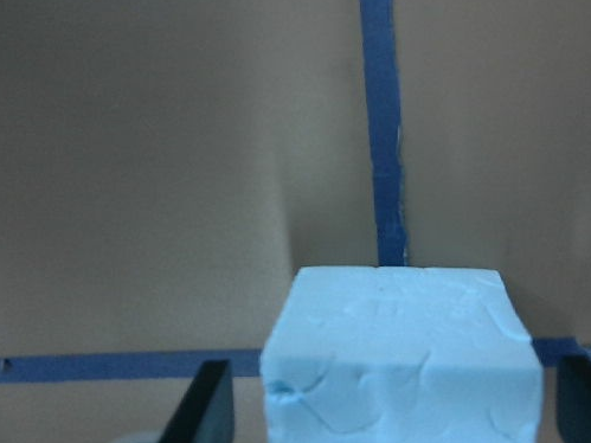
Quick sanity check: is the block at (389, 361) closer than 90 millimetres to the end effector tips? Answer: Yes.
